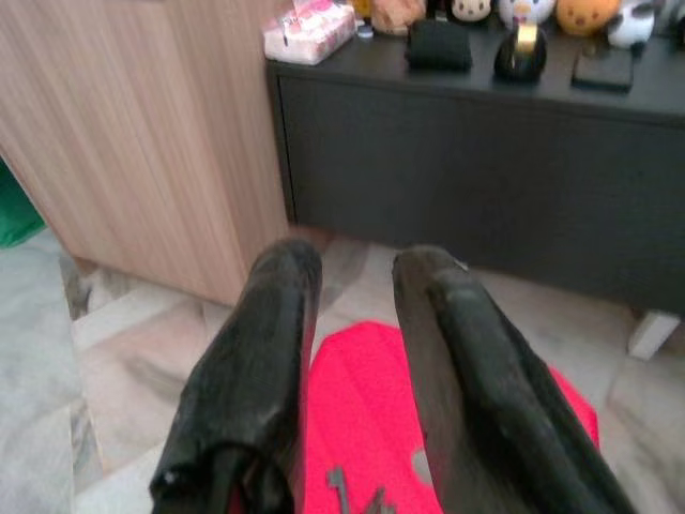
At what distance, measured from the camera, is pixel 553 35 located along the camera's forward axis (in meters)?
0.777

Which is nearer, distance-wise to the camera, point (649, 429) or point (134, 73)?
point (134, 73)

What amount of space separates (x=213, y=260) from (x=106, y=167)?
0.257 meters

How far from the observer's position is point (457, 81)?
0.643 meters

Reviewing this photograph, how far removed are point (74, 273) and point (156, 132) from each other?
707 mm

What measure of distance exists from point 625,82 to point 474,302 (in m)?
0.687

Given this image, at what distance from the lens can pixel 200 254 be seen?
868 millimetres

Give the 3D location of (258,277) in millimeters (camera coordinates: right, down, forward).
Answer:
(-14, 4, 75)

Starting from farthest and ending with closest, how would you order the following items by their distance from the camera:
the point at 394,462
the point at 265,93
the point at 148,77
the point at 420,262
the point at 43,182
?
the point at 43,182, the point at 265,93, the point at 148,77, the point at 394,462, the point at 420,262

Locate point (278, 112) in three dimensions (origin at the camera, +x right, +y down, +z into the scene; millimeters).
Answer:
(-111, -248, 774)

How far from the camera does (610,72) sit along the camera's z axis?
61.9 centimetres

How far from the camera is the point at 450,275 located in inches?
2.92

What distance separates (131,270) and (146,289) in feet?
0.355

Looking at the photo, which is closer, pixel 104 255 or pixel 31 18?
pixel 31 18

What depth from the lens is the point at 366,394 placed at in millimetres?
410

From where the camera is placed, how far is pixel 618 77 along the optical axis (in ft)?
1.979

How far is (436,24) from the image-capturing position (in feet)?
2.364

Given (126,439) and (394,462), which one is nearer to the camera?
(394,462)

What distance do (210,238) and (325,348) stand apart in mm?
451

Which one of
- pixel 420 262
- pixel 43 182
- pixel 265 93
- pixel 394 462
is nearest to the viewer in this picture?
pixel 420 262

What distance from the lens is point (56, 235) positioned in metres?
1.064

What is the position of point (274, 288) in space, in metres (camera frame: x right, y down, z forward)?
(-0.011, 0.006, 0.070)

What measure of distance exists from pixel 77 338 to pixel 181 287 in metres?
0.284
